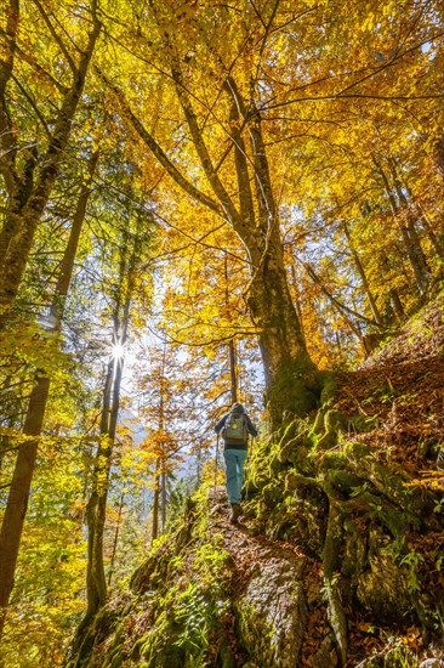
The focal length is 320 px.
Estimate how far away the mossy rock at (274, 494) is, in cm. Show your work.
Edges: (270, 482), (270, 507)
Physical size ≈ 33.4 cm
Size in the image = 507 - 482 = 25 px
Depth = focal length · physical size / size in the image = 320 · 33.4 / 25 = 427.5 cm
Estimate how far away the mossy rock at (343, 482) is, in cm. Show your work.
Edges: (325, 480), (361, 480)
Physical size ≈ 37.9 cm
Size in the image = 361 - 325 = 36 px
Depth = focal length · physical size / size in the image = 320 · 37.9 / 36 = 336.9 cm
